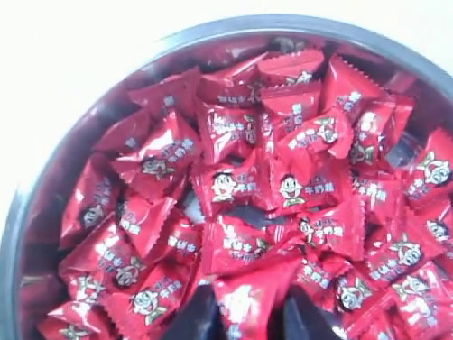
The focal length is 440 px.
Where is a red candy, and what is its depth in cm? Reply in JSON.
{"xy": [94, 198], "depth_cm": 20.0}
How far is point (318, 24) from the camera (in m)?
0.199
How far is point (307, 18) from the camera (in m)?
0.201
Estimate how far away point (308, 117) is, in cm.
20.6
